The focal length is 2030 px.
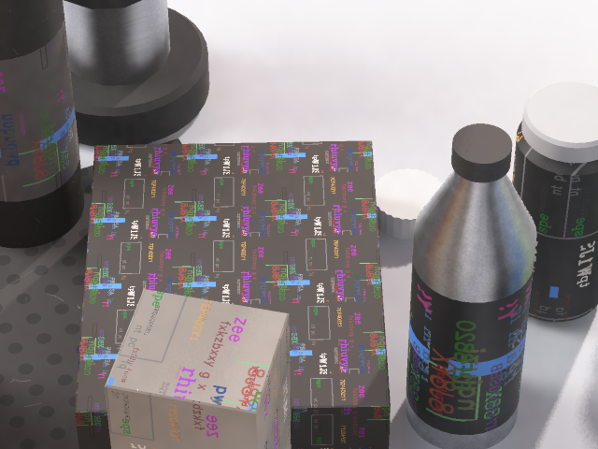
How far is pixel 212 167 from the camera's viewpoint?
1.21 m

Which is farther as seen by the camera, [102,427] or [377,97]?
[377,97]

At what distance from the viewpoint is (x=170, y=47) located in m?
1.33

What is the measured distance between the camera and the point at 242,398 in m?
0.91

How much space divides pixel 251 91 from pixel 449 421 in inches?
12.98

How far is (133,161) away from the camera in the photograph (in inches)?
47.70

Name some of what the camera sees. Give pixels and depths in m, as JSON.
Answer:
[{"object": "jar", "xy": [561, 196], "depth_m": 1.126}, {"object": "cap", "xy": [403, 200], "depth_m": 1.254}]

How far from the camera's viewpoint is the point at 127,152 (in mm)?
1217

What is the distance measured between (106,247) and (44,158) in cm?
8.1

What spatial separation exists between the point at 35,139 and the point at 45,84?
39 millimetres

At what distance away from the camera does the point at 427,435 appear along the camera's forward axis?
113.6cm

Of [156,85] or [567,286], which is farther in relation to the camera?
[156,85]

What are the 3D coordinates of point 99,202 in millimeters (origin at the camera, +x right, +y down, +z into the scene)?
(-117, -13, 1186)

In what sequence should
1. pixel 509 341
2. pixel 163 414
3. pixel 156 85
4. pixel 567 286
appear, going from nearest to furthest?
pixel 163 414, pixel 509 341, pixel 567 286, pixel 156 85

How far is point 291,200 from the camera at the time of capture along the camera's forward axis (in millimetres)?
1187

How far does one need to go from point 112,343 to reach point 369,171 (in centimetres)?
19.8

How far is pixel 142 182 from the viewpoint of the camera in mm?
1198

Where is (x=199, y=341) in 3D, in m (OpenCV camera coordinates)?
(-0.046, 0.054, 0.935)
